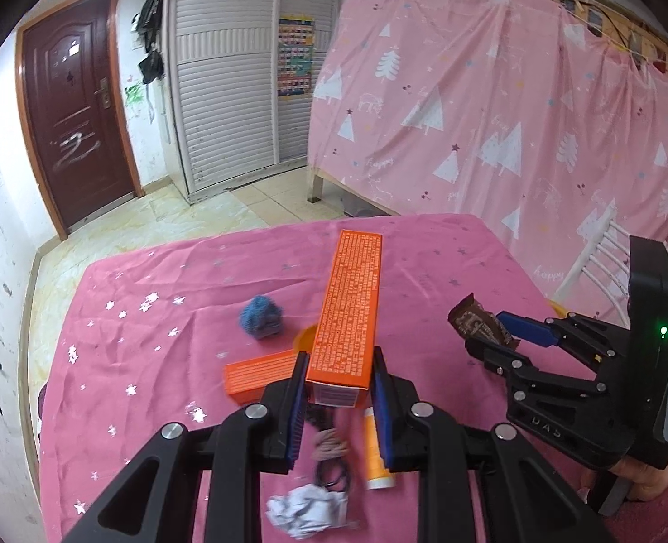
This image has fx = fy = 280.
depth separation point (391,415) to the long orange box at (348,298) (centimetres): 5.0
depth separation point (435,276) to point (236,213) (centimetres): 143.2
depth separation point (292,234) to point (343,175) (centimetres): 118.7
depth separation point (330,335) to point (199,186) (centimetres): 166.7
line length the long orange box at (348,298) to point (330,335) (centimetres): 2.1
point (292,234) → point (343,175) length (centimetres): 129.3
